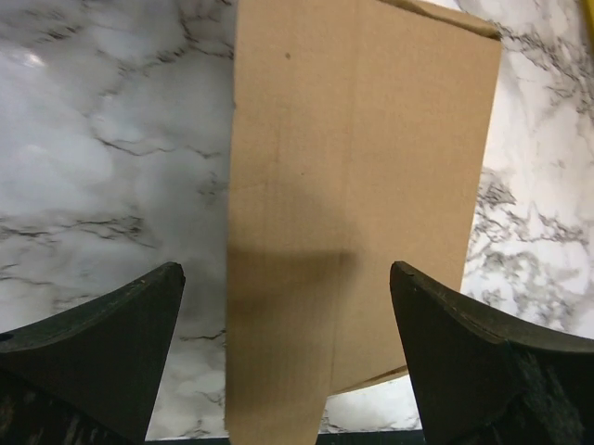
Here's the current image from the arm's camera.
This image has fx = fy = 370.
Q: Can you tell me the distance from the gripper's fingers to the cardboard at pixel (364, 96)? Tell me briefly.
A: About 3.1 in straight-line.
